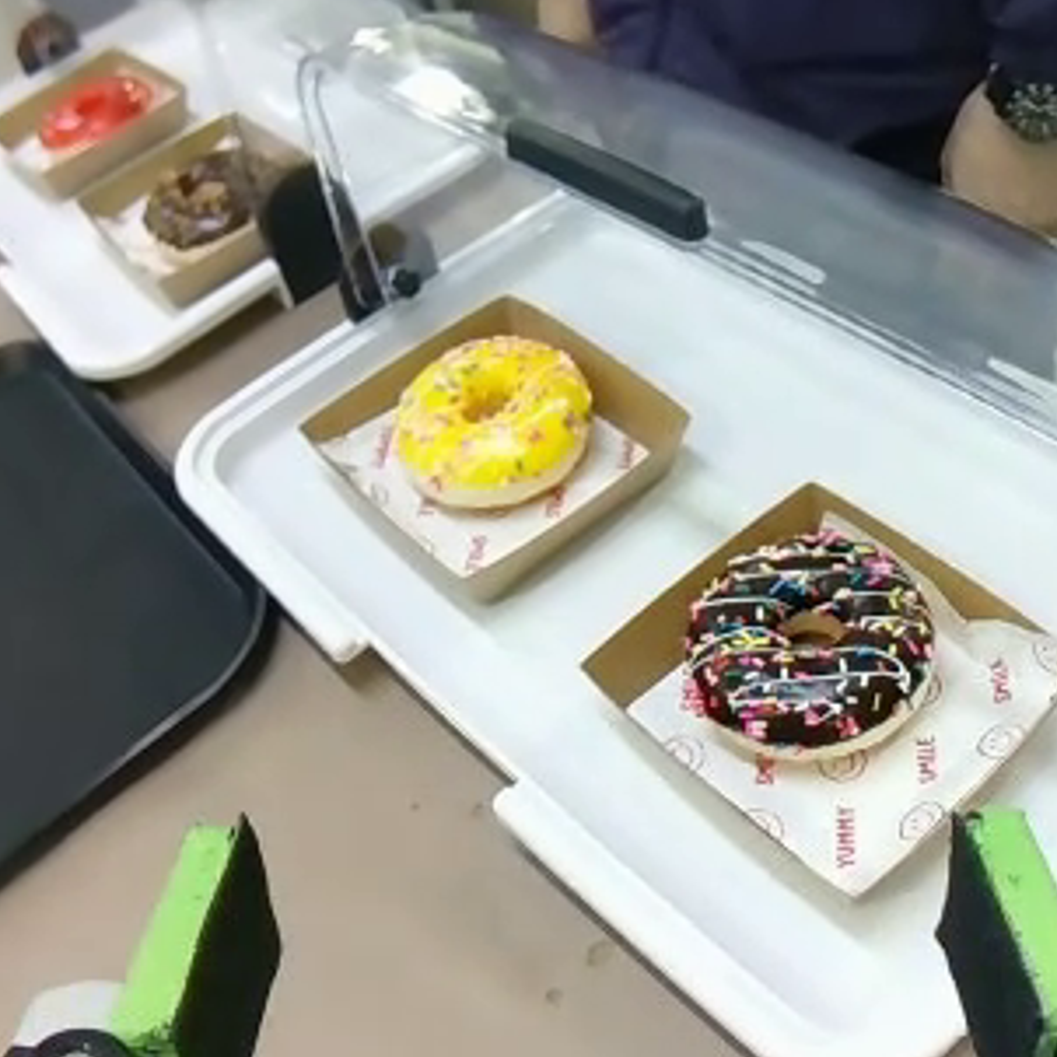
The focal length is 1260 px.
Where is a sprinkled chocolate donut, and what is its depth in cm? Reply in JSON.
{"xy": [813, 631], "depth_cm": 46.1}
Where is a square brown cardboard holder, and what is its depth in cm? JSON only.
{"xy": [628, 400], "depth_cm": 58.3}
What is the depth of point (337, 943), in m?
0.433
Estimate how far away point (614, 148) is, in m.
0.424
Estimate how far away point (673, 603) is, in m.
0.490
